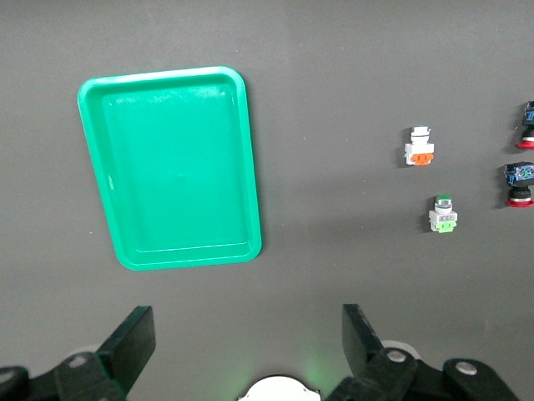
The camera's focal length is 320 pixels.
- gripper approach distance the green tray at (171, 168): 41 centimetres.
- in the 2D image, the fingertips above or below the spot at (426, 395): Above.
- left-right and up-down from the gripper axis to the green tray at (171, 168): 16 centimetres to the left, 9 centimetres up.
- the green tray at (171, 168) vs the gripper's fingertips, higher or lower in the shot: Higher.
